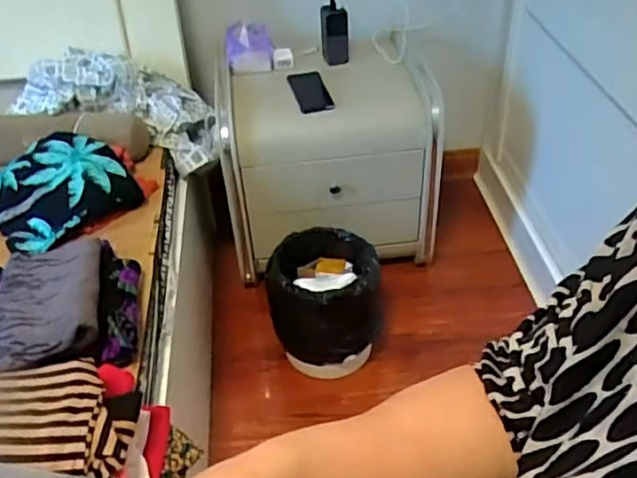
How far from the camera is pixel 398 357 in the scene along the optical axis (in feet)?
4.873

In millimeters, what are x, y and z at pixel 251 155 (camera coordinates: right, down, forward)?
(-157, -195, 1499)

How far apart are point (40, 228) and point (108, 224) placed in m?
0.116

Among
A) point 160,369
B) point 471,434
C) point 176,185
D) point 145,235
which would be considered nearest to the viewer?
point 471,434

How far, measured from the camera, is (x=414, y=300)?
1.553 m

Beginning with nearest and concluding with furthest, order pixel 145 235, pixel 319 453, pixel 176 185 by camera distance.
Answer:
pixel 319 453, pixel 145 235, pixel 176 185

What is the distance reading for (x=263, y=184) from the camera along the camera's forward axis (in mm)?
1415

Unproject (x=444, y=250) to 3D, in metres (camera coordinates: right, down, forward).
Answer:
(0.329, 0.030, 1.665)

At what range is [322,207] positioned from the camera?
58.91 inches

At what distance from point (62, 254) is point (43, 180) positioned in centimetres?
25.2

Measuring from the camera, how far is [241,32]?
1705 mm

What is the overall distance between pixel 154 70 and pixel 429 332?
36.17 inches

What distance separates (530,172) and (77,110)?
3.905 ft

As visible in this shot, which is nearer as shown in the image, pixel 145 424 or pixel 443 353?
pixel 145 424

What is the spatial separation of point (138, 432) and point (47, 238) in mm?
517

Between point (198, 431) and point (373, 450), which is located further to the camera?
point (198, 431)

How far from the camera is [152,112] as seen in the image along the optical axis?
1472 millimetres

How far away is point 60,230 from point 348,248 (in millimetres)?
576

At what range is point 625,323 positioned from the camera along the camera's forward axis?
288 millimetres

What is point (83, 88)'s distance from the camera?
1437 millimetres

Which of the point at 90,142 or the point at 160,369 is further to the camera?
the point at 90,142

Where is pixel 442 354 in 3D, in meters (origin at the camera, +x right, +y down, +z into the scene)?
(0.305, 0.284, 1.571)

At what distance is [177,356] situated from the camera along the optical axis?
1774mm
